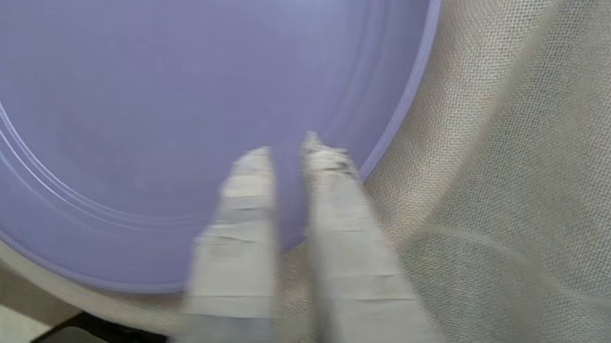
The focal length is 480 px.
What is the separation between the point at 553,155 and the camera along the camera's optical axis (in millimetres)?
143

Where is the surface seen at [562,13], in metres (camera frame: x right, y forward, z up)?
(0.067, 0.137, 0.042)

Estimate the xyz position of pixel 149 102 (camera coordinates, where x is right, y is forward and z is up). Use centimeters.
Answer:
(-5.9, 17.7, 2.6)

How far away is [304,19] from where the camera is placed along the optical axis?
0.162 metres

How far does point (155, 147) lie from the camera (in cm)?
17.5

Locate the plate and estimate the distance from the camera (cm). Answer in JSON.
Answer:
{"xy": [144, 86], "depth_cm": 17.7}

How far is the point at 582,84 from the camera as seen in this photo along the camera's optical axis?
13.6cm

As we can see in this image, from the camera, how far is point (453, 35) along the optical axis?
0.148m

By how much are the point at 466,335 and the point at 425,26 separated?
104 mm

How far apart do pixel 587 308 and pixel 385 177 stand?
6.8 centimetres

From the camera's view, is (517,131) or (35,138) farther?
(35,138)

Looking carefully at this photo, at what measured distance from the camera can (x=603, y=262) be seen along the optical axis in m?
0.141

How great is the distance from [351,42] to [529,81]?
0.052 metres

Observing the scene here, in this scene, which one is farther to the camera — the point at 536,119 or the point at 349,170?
the point at 536,119

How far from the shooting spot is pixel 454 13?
0.484 ft

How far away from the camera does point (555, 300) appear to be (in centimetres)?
15.1

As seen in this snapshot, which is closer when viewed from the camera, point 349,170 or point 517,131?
point 349,170

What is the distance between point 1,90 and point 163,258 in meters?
0.102
